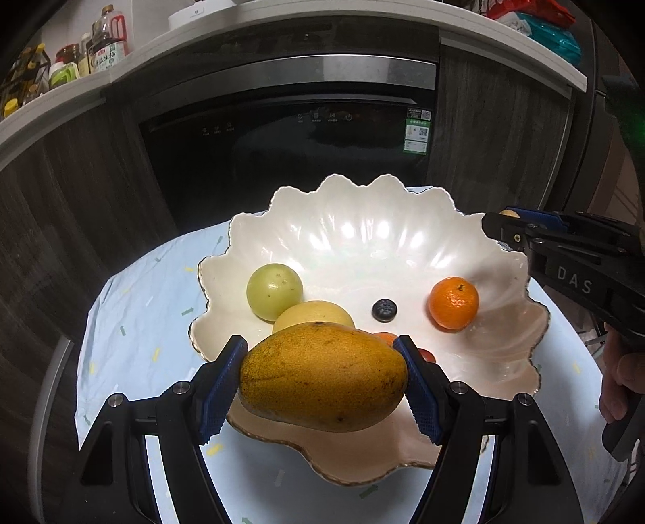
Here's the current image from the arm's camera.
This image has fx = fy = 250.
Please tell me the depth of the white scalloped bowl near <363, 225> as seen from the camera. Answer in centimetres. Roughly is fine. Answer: Depth: 27 cm.
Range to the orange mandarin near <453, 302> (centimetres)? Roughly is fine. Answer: Maybe 18 cm.
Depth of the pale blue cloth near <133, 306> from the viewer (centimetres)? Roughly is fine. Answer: Maybe 24 cm.
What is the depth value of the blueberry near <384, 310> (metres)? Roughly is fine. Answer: Roughly 0.21 m.
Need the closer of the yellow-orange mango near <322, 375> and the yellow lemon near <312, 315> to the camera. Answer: the yellow-orange mango
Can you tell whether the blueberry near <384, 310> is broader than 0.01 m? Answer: Yes
